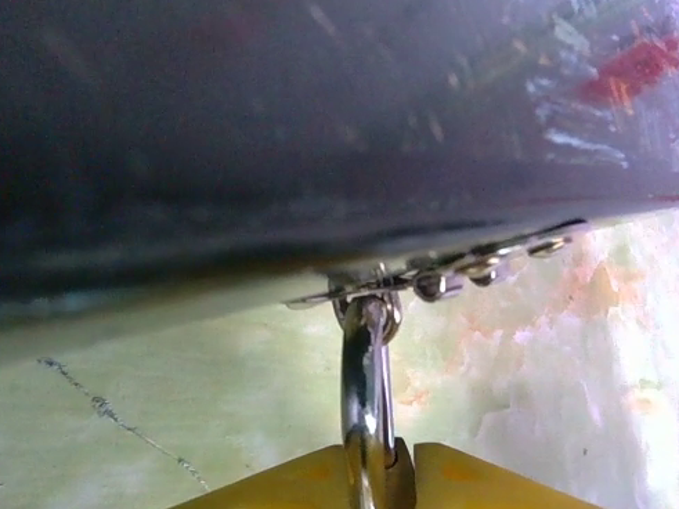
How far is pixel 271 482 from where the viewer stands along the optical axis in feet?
0.248

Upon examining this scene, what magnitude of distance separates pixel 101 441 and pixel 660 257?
0.430m

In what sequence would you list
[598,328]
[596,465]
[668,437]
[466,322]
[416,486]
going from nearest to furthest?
[416,486] < [466,322] < [596,465] < [598,328] < [668,437]

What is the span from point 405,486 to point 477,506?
17mm

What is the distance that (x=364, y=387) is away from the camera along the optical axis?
0.280ft

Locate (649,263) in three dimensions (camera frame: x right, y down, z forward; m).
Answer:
(0.227, 0.007, 0.381)

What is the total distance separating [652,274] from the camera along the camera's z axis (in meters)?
0.377

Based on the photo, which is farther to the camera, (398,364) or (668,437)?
(668,437)

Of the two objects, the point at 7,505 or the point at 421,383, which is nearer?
the point at 7,505

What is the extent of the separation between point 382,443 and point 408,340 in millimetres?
80

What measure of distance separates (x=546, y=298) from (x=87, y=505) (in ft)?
0.663

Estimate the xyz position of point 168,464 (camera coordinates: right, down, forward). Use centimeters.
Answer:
(-3.2, 3.9, 10.3)

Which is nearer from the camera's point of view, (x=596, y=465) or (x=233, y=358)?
(x=233, y=358)

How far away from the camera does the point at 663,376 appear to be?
345 millimetres

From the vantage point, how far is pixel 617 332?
29.9 cm

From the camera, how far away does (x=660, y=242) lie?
0.419 meters

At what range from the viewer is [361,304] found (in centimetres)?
8.5

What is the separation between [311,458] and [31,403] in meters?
0.046

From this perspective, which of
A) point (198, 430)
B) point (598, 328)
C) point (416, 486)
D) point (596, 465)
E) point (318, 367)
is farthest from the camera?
point (598, 328)

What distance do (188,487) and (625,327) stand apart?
0.287m

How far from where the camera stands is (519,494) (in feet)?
0.227

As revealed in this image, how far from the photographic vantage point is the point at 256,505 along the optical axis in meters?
0.070

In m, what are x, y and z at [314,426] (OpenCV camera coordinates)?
(-0.006, 0.041, 0.129)
